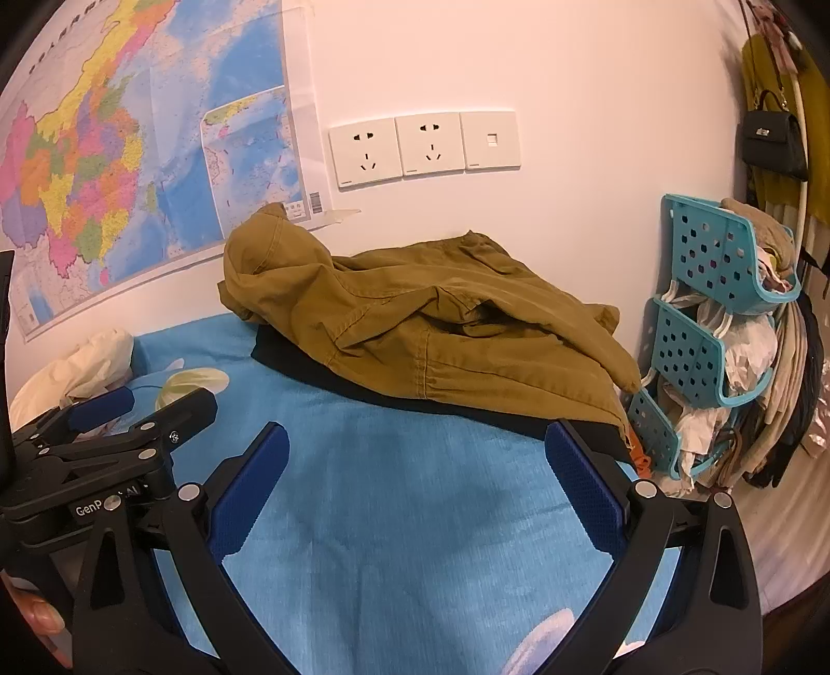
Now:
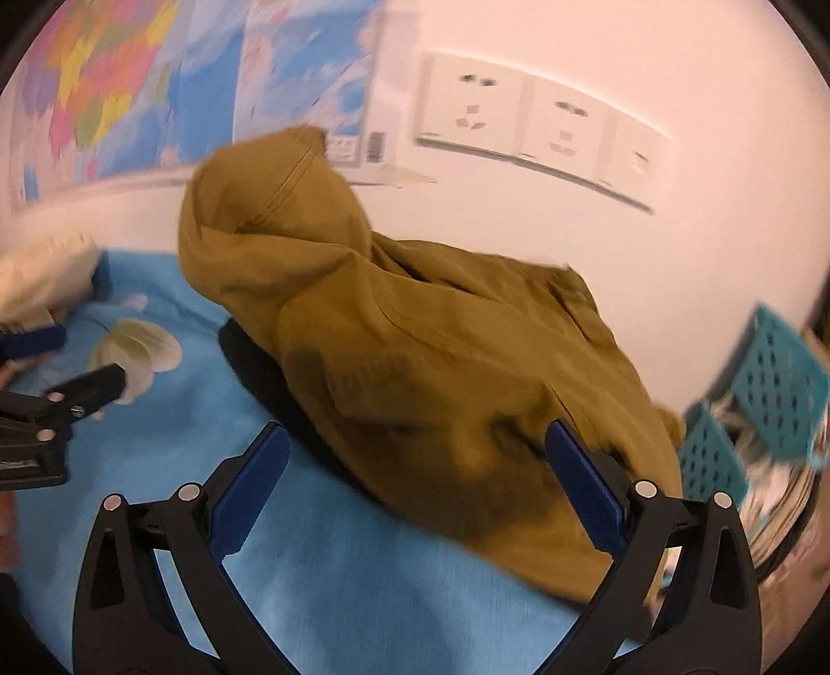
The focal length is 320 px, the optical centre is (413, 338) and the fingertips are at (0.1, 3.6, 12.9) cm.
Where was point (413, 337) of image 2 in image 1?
[368, 298]
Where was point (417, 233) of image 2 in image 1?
[361, 248]
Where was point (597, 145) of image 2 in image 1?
[458, 142]
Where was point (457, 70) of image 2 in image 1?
[347, 135]
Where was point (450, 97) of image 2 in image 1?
[349, 154]
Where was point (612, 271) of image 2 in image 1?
[504, 220]
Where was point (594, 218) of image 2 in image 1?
[474, 191]
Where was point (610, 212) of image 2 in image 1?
[486, 182]
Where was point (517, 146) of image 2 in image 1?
[403, 168]
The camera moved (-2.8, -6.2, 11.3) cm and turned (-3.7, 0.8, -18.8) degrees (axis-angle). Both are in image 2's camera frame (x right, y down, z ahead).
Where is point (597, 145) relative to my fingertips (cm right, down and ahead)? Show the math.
In image 1: (458, 142)
Lens distortion: too large to triangulate
Depth by eye ≈ 18.4 cm
Right of the camera ≈ 14.3 cm
Down from the camera ≈ -15.0 cm
From the fingertips = (right, down, depth) - fingertips = (14.3, -15.0, 18.4) - (0.1, 3.6, 12.9) = (14.2, -18.6, 5.5) cm
Between the fingers? no
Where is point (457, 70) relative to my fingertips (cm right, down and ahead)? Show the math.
In image 1: (347, 135)
Lens distortion: too large to triangulate
Depth by eye ≈ 17.7 cm
Right of the camera ≈ 3.3 cm
Down from the camera ≈ -20.3 cm
From the fingertips = (right, down, depth) - fingertips = (3.3, -20.3, 17.7) - (0.1, 3.6, 12.9) = (3.2, -23.9, 4.8) cm
Between the fingers? no
